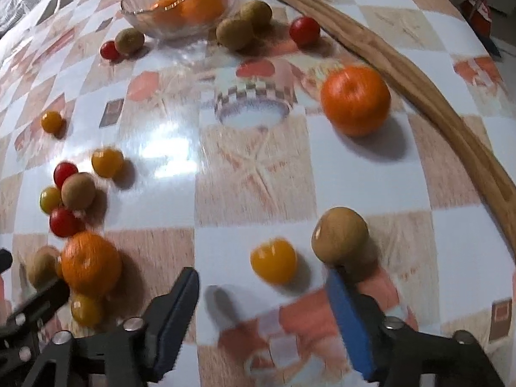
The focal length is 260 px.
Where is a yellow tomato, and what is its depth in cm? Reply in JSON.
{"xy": [274, 259], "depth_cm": 11.5}
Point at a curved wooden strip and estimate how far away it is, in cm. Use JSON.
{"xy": [418, 82], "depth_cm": 13.4}
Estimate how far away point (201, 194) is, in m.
0.15
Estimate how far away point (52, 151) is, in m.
0.18
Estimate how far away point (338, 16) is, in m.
0.16
